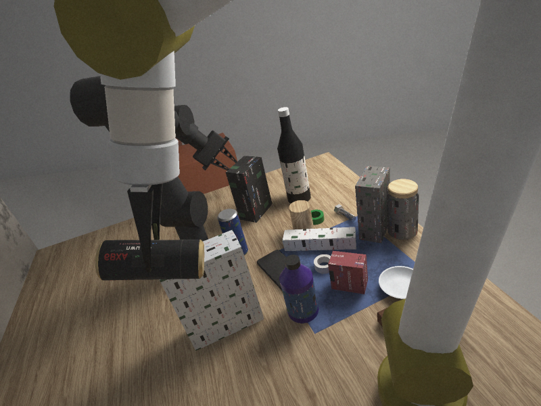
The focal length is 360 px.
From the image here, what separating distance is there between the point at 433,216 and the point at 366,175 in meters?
0.503

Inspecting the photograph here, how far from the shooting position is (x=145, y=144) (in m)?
0.395

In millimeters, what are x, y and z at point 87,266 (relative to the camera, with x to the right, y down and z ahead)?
(-552, 193, 1081)

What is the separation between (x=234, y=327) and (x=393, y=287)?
35.7cm

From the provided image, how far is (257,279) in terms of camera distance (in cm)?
89.5

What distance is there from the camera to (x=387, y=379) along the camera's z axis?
23.39 inches

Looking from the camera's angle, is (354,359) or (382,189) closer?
(354,359)

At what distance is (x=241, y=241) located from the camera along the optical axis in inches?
37.54

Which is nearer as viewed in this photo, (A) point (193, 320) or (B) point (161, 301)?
(A) point (193, 320)

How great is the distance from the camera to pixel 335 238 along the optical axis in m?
0.907

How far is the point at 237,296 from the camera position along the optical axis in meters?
0.729

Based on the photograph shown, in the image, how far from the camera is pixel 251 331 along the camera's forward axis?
2.524ft

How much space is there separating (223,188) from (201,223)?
0.438 meters

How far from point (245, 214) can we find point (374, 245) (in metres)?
0.397

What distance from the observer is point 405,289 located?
0.776m

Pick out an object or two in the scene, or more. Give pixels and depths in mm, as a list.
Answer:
- cylinder [301,215]: 956 mm
- box [348,272]: 770 mm
- bowl [395,281]: 800 mm

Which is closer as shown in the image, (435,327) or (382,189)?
(435,327)

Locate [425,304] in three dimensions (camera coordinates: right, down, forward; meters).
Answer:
(0.190, 0.124, 0.440)
